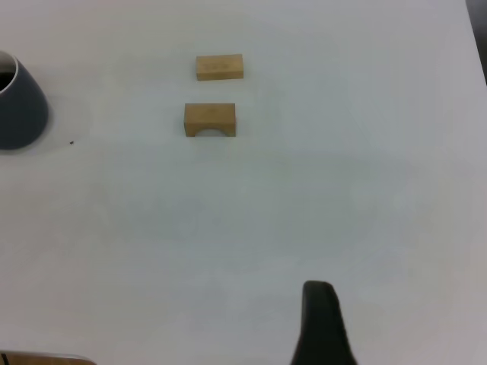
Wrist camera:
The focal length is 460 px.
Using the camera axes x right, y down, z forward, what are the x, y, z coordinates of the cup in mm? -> -238, -85, 518
